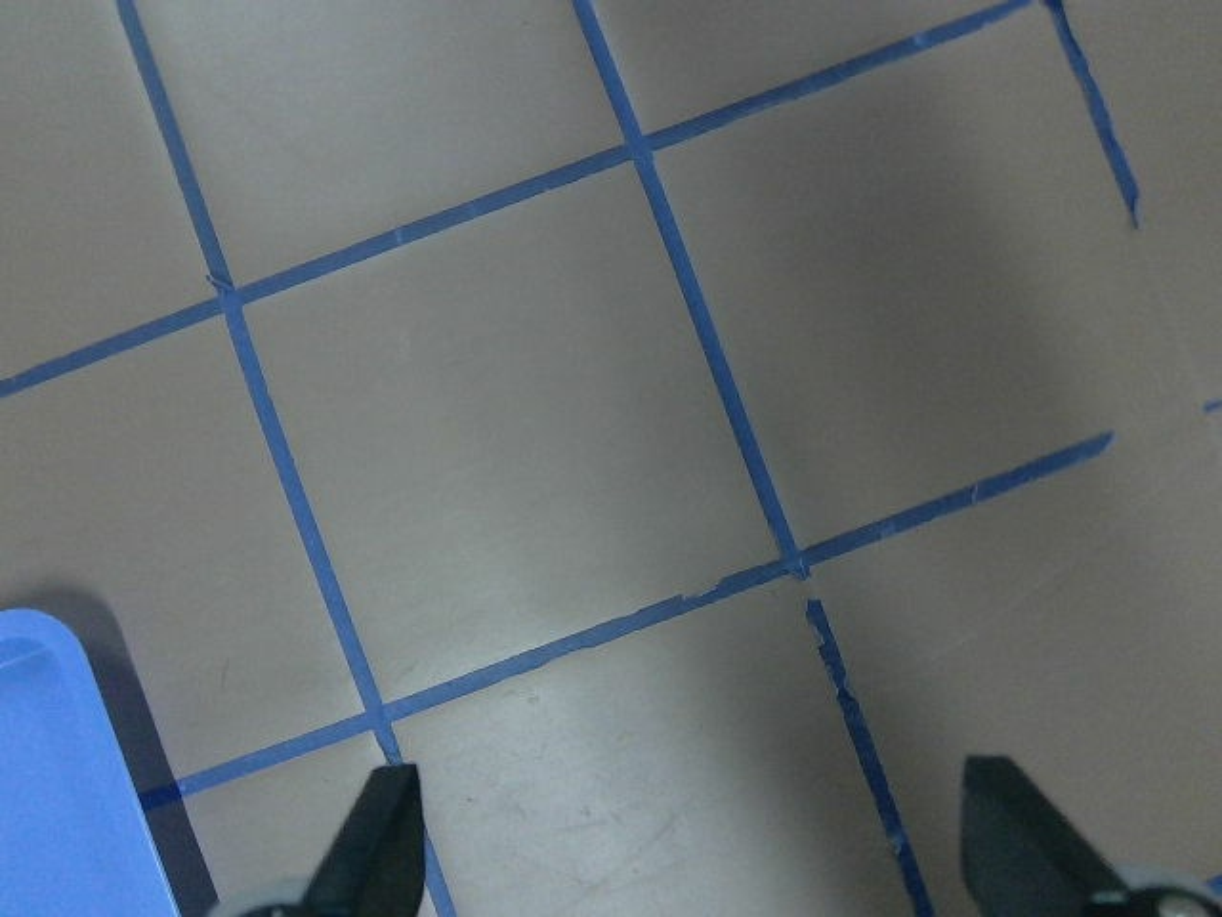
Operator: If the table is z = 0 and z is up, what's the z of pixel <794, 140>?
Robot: 0.0cm
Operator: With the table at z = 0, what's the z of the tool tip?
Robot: 32.4cm
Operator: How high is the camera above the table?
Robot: 48.6cm
